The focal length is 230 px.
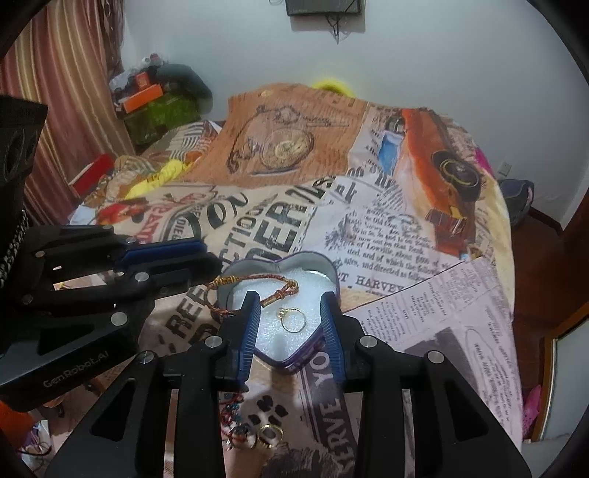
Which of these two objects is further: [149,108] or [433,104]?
[149,108]

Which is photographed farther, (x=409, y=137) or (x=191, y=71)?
(x=191, y=71)

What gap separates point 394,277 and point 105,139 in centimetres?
195.4

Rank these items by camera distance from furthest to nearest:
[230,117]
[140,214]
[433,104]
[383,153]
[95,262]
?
[433,104]
[230,117]
[383,153]
[140,214]
[95,262]

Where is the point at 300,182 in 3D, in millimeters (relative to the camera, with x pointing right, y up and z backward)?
(26, 115, -422)

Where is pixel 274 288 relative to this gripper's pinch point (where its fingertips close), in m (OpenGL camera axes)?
(-0.012, -0.001, -0.057)

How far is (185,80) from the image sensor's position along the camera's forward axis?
3.711 feet

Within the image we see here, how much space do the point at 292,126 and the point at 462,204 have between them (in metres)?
0.443

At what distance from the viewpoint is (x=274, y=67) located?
1087mm

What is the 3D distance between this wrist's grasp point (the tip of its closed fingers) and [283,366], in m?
0.047

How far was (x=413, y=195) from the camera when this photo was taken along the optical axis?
0.395m

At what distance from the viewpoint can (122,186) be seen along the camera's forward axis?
702 millimetres

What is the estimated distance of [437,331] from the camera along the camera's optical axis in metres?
0.158

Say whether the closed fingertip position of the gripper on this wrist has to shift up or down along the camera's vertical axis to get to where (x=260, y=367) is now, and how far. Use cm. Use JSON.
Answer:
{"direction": "down", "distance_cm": 6.3}

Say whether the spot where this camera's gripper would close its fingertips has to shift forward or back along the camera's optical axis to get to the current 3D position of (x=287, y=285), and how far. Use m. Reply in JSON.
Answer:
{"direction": "forward", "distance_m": 0.057}

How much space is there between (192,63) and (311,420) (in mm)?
1913

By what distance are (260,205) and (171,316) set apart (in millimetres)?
165

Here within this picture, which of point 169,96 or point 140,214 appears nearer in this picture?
point 140,214

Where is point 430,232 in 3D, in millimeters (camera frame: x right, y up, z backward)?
(174, 13, -235)

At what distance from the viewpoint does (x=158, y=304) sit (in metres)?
0.191

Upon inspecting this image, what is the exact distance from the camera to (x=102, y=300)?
0.222ft

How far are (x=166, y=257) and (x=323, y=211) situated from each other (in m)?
0.184

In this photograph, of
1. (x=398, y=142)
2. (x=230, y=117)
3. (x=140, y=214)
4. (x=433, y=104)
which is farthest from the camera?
(x=433, y=104)

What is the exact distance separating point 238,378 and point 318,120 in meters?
0.569

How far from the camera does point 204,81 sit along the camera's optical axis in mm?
1276

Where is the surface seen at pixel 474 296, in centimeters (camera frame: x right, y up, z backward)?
(19.2, -5.4, -17.0)

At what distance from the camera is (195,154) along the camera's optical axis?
2.766ft
